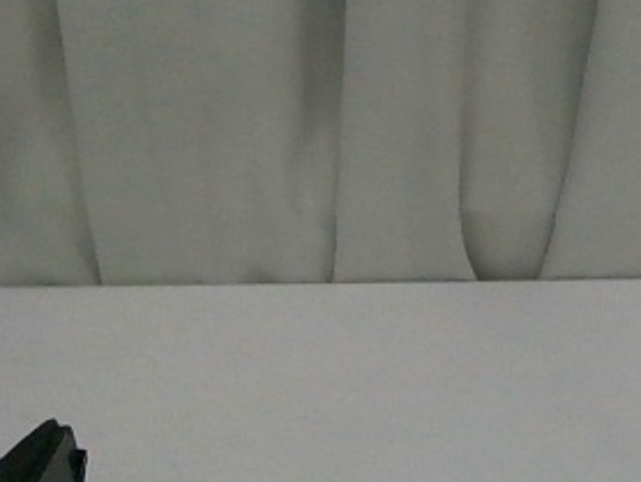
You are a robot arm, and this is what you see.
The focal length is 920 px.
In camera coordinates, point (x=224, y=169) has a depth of 52.3 cm.
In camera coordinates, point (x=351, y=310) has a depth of 56.4 cm.
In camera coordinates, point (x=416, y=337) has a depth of 54.2 cm.
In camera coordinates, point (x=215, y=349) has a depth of 53.4 cm.
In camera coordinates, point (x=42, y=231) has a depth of 56.1 cm.
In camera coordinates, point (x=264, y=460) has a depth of 46.2 cm.
